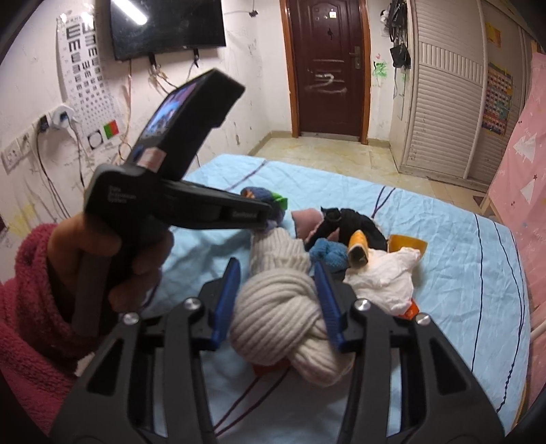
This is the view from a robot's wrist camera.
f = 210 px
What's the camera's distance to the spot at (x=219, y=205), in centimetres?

11.7 centimetres

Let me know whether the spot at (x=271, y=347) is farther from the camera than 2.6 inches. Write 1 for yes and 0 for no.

1

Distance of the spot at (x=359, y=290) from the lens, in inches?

4.9 inches

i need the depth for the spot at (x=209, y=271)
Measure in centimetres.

20.2 centimetres

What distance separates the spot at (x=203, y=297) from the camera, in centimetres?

8.5 centimetres

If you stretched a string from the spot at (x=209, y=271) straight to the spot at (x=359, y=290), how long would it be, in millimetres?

146 millimetres

